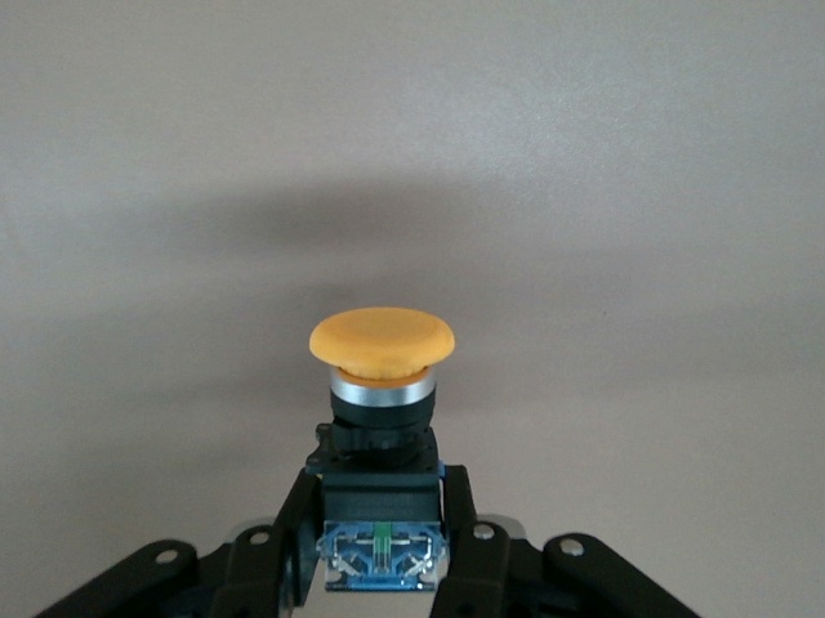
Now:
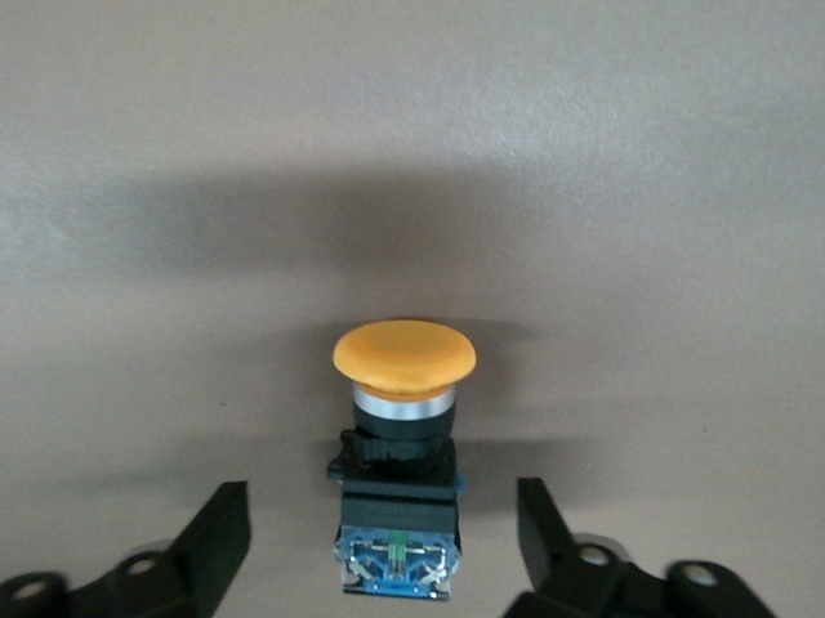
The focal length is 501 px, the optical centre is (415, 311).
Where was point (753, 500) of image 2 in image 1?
[639, 365]
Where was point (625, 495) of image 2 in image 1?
[557, 364]
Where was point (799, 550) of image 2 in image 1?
[671, 399]
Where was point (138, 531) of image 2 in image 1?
[234, 402]
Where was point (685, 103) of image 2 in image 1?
[579, 109]
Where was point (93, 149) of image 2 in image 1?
[212, 146]
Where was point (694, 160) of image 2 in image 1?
[587, 144]
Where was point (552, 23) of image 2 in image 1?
[496, 63]
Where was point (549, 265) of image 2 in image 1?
[501, 213]
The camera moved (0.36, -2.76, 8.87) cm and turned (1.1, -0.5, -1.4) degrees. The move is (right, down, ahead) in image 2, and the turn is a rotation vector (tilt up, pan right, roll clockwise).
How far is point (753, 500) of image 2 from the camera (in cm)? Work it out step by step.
In image 1: (639, 365)
Lens distortion: small
With the camera's turn undone = (639, 365) rotated by (-1.1, 0.5, 1.4) degrees = (643, 381)
Parallax in y = 381 − 500 = -119 px
Pixels from centre = 381 − 311 = 70 px
Depth = (focal length × move down − pixels from centre × move ahead) / parallax = (501 × (-2.76) − 70 × 8.87) / (-119) = (-1382.76 − 620.9) / (-119) = -2003.66 / (-119) = 16.8 cm
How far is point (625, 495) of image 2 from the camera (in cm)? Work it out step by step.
In image 1: (557, 364)
Lens distortion: small
With the camera's turn undone = (557, 364) rotated by (-1.1, 0.5, 1.4) degrees = (561, 377)
Parallax in y = 377 − 495 = -118 px
Pixels from centre = 377 − 311 = 66 px
Depth = (focal length × move down − pixels from centre × move ahead) / parallax = (501 × (-2.76) − 66 × 8.87) / (-118) = (-1382.76 − 585.42) / (-118) = -1968.18 / (-118) = 16.7 cm
